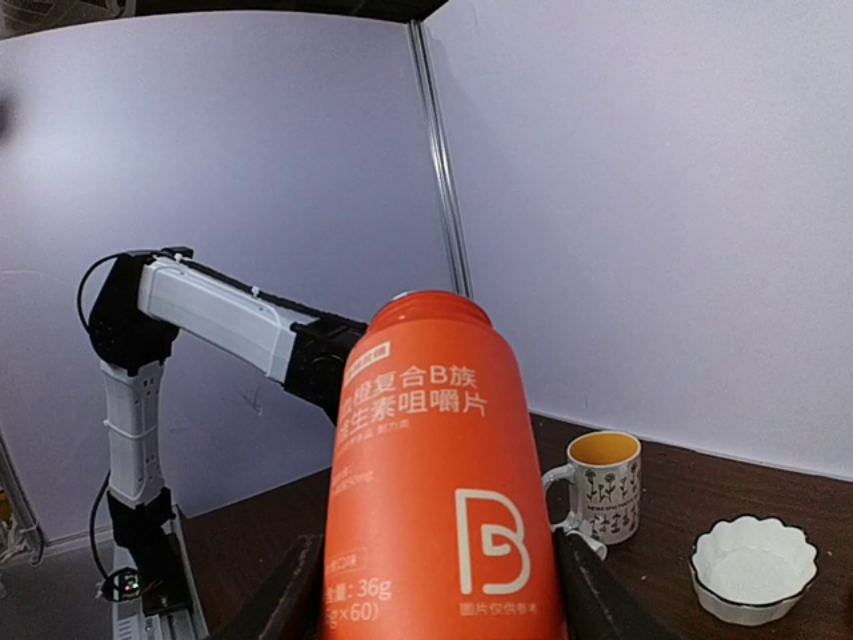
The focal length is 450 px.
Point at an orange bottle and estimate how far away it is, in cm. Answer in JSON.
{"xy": [440, 552], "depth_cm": 7.1}
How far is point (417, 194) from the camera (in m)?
0.986
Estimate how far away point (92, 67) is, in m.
0.561
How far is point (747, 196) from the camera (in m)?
0.509
